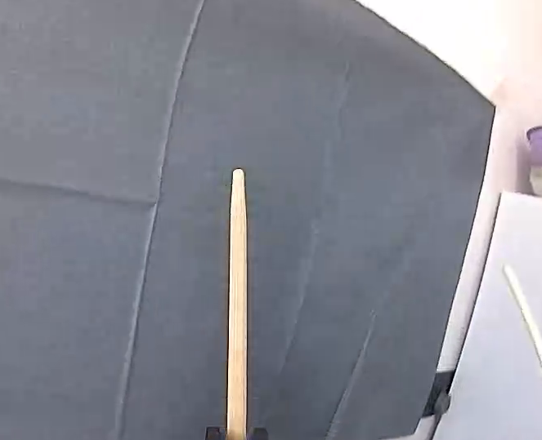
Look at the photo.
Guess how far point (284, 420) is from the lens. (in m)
0.625 metres
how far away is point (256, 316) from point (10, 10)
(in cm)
40.7 centimetres
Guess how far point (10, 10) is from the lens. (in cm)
35.5 centimetres
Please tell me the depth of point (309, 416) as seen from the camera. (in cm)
65.4 centimetres
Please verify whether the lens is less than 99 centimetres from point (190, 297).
yes
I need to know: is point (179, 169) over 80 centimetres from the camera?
no
